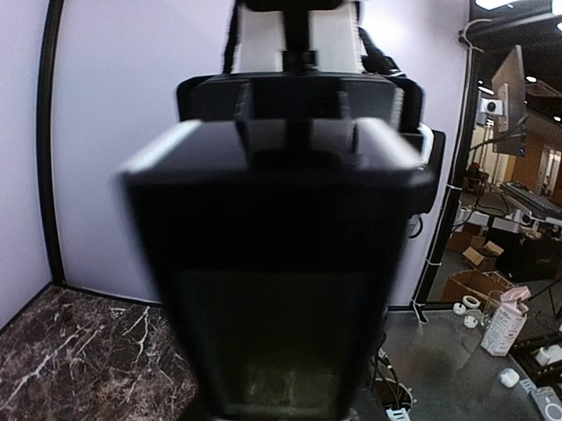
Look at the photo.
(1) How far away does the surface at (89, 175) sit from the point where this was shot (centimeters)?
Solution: ~63.4 centimetres
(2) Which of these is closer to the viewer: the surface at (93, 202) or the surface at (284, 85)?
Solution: the surface at (284, 85)
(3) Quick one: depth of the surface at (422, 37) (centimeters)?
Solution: ~54.6 centimetres
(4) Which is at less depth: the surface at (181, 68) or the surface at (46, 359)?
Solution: the surface at (46, 359)
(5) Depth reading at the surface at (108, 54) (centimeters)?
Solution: ~54.7 centimetres
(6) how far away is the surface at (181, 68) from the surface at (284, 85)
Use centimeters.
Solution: ~57.1 centimetres
